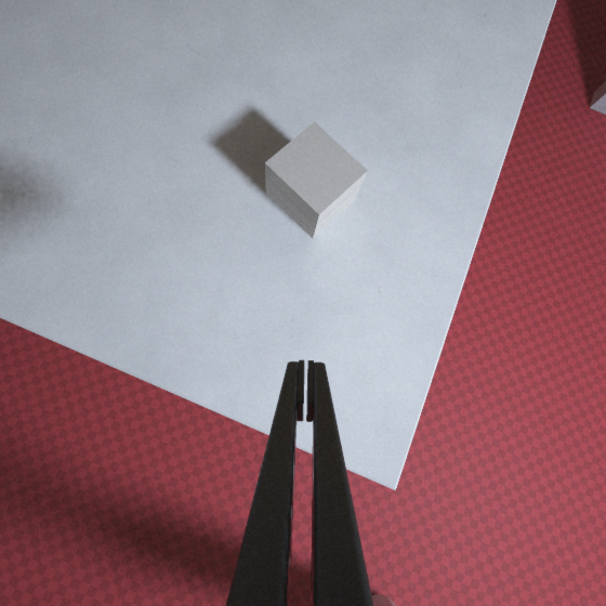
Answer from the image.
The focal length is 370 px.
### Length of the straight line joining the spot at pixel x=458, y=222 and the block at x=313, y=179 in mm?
148

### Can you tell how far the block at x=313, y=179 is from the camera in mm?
282

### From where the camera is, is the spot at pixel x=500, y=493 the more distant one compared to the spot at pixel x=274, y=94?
yes

